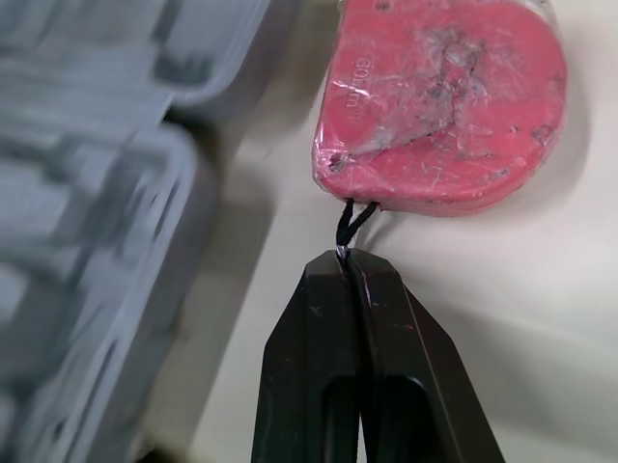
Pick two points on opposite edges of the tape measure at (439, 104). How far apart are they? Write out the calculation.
True size: about 5.5 cm
Opposite edges: (324, 90), (563, 119)
Size in the image = sqrt((563 - 324)^2 + (119 - 90)^2) = 241 px
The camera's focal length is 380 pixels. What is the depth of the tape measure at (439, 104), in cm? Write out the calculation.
Depth = focal length * true size / size in the image = 380 * 5.5 / 241 = 8.7 cm
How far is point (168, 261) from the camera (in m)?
0.098
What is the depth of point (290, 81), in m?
0.121
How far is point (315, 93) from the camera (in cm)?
11.7
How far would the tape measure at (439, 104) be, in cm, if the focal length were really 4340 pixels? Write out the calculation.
Depth = focal length * true size / size in the image = 4340 * 5.5 / 241 = 99.0 cm
